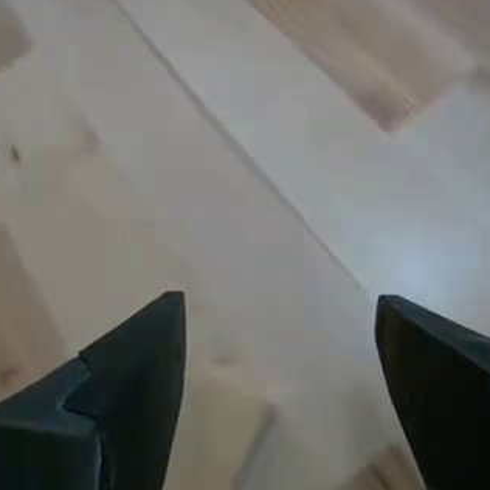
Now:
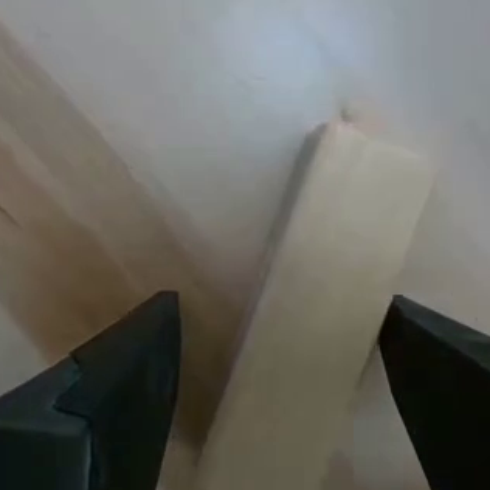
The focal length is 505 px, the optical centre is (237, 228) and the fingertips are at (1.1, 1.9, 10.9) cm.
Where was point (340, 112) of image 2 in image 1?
[219, 358]
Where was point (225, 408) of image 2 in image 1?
out of view
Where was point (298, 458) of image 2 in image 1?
out of view
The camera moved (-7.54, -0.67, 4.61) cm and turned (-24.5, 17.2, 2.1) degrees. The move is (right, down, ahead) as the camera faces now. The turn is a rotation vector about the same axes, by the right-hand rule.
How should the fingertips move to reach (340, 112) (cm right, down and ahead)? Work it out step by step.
Match in image 1: (219, 358)
Lens distortion: small
With the camera's turn undone = (219, 358) rotated by (24.5, -17.2, -2.1) degrees = (61, 141)
Disparity in x = 61 - 340 = -279 px
Pixels from centre = 61 - 237 = -176 px
Depth = (focal length · move right - pixels from centre · move ahead) / disparity = (505 · (-7.54) - (-176) · 4.61) / (-279) = (-3807.7 - (-811.36)) / (-279) = -2996.34 / (-279) = 10.7 cm
Right of the camera = (x - centre x) · depth / focal length = (340 - 237) · 10.7 / 505 = 2.2 cm
Down from the camera = (y - centre y) · depth / focal length = (112 - 228) · 10.7 / 505 = -2.5 cm
From the fingertips = (right, down, depth) - fingertips = (2.2, -2.5, 10.7) - (1.1, 1.9, 10.9) = (1.1, -4.4, -0.2) cm
Is that point where the fingertips would close? no
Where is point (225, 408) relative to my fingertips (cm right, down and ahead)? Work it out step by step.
Match in image 1: out of view, so can't triangulate
Depth by eye ≈ 9.9 cm
Right of the camera = (x - centre x) · depth / focal length = (225 - 237) · 9.9 / 505 = -0.2 cm
Down from the camera = (y - centre y) · depth / focal length = (408 - 228) · 9.9 / 505 = 3.5 cm
From the fingertips = (right, down, depth) - fingertips = (-0.2, 3.5, 9.9) - (1.1, 1.9, 10.9) = (-1.3, 1.6, -1.0) cm
Is that point where the fingertips would close? maybe
